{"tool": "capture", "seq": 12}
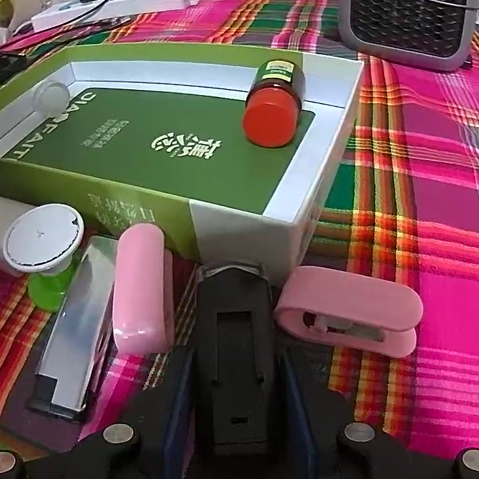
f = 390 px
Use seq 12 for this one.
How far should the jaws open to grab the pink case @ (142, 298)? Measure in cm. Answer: About 2.0 cm across.
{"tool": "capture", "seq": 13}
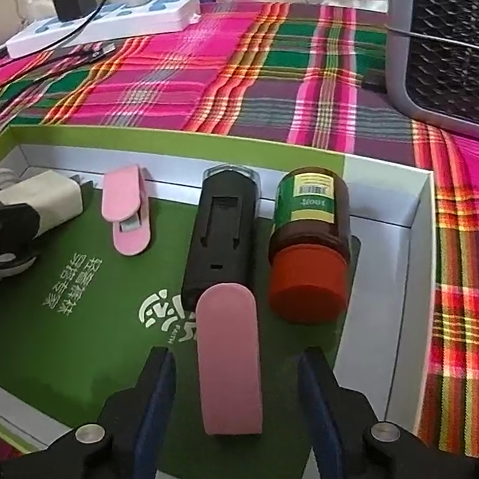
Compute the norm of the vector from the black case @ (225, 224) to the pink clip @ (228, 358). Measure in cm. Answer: ~5.9 cm
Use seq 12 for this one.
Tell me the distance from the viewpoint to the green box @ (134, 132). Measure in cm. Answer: 22.7 cm from the camera.
